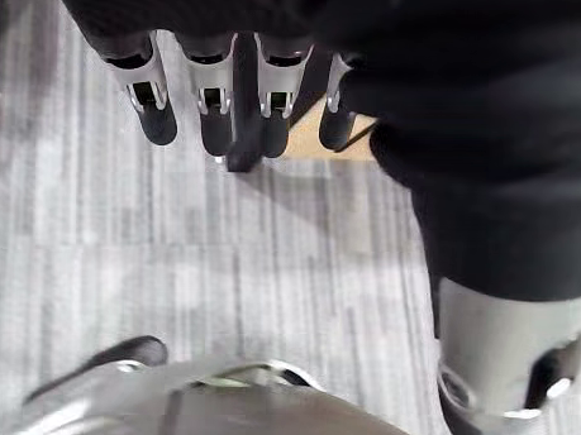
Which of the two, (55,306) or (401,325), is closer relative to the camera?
(55,306)

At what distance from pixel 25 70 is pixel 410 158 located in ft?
2.300

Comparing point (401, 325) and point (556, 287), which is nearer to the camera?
point (556, 287)

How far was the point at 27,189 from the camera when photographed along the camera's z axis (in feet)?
1.772

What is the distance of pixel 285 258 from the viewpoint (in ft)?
2.154

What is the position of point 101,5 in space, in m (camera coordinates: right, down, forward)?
(-0.038, -0.043, 0.078)

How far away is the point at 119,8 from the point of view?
0.078 metres

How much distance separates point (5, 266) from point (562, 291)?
0.629 meters

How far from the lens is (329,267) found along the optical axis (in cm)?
68.4

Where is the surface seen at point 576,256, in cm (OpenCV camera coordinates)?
(4.6, 0.7, 6.7)

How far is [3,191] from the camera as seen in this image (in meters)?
0.528

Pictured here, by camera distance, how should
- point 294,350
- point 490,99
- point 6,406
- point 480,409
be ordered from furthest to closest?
1. point 294,350
2. point 6,406
3. point 480,409
4. point 490,99

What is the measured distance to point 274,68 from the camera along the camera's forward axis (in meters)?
0.147

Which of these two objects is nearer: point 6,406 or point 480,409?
point 480,409

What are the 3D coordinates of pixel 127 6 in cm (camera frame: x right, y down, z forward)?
(-3.3, -4.2, 7.8)

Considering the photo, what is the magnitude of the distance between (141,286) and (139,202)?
131 mm

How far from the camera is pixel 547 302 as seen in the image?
0.240 feet

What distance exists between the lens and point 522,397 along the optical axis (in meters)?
0.094

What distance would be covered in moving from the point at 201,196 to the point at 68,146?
8.48 inches

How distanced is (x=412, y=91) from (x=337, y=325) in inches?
25.06

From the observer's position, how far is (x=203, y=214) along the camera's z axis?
620mm

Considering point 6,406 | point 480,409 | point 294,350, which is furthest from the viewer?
point 294,350

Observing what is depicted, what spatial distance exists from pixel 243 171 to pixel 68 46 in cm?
34.5
